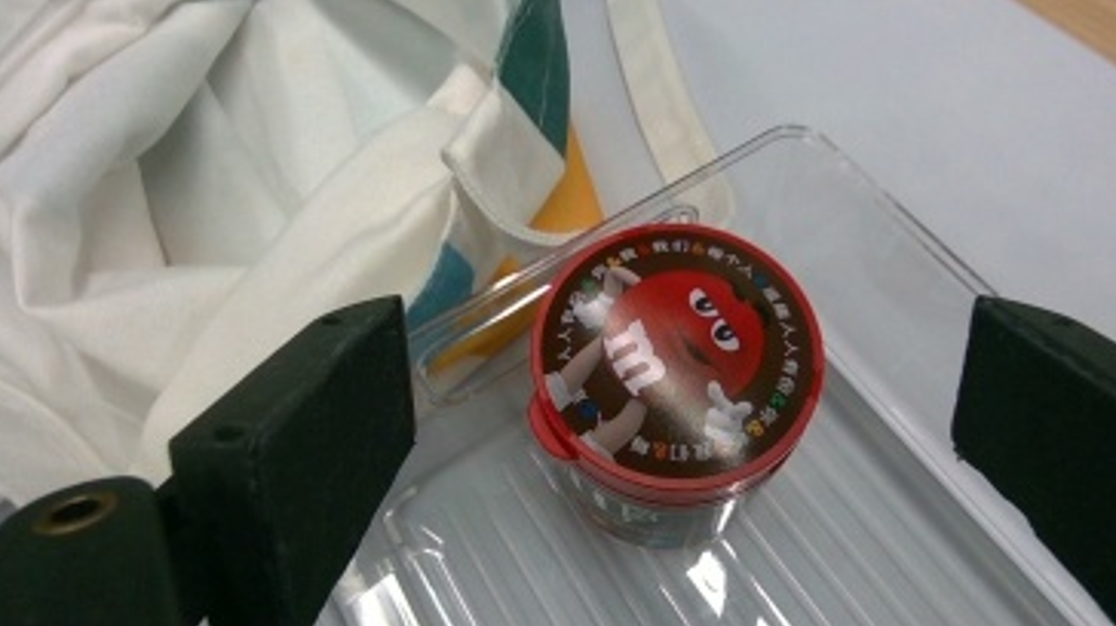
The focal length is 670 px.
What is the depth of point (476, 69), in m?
0.239
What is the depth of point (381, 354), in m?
0.084
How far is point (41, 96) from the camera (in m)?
0.250
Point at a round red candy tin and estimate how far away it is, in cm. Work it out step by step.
Position in the image: (676, 354)
Edge pixels: (564, 274), (770, 471)
Span in the image = sqrt((770 - 564)^2 + (471 - 274)^2) = 285 px
Actual span: about 6.2 cm
Depth = focal length * actual span / span in the image = 670 * 6.2 / 285 = 14.6 cm
